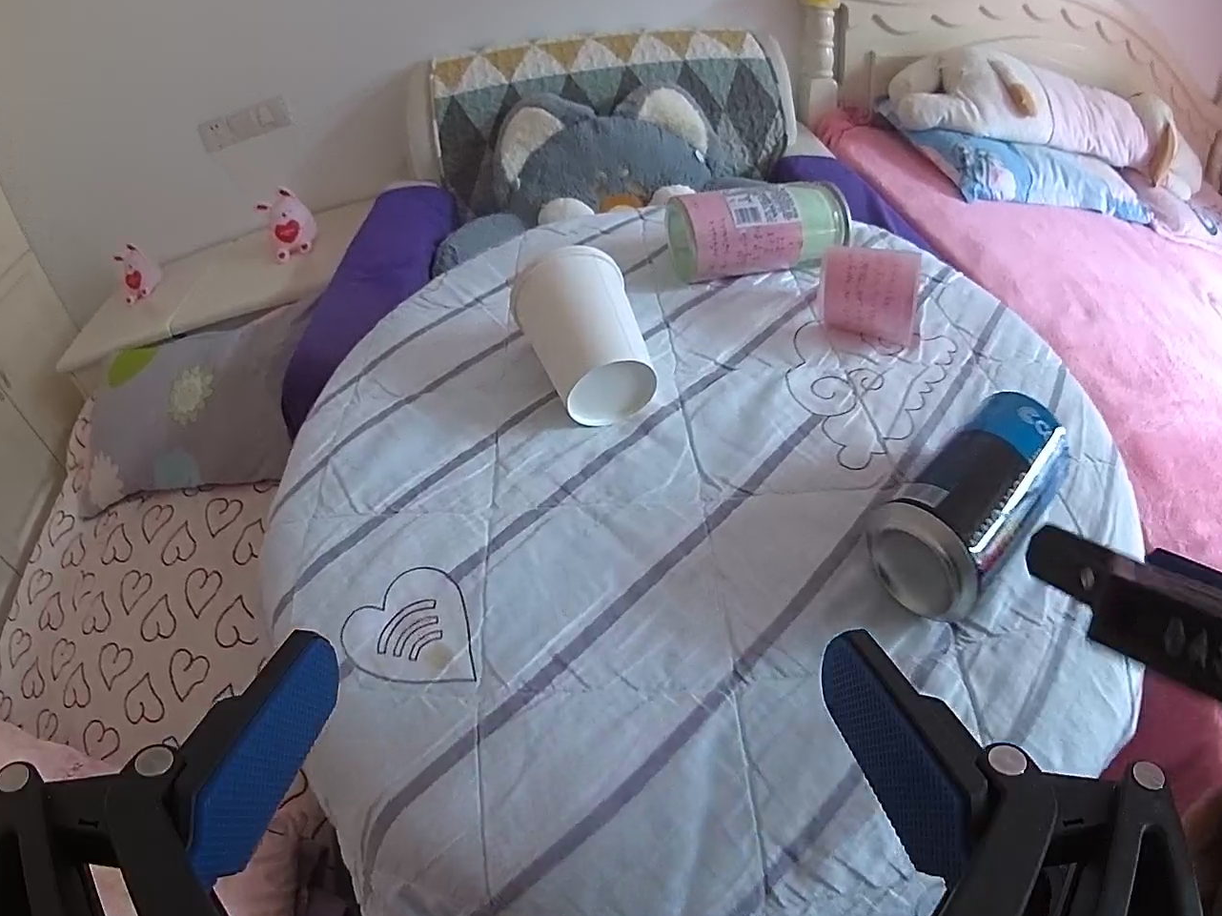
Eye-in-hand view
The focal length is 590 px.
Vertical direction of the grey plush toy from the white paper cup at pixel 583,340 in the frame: up
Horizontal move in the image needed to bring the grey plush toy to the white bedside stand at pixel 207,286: left.
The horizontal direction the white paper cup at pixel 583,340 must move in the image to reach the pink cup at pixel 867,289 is right.
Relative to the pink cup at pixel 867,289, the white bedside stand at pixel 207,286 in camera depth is farther.
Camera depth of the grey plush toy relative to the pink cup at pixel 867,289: farther.
